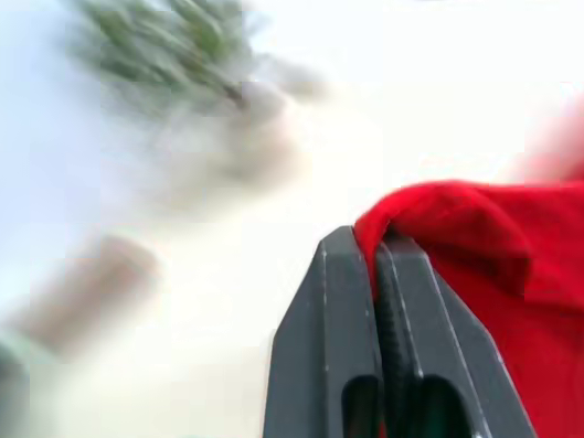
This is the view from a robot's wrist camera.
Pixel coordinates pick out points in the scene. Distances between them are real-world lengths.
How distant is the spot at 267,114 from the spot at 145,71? About 13.7 centimetres.
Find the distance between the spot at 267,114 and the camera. About 49.2 centimetres.
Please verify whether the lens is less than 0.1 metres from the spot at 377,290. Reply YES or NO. YES.
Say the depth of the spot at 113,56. About 45.9 centimetres.
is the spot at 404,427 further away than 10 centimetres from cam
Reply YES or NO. NO.
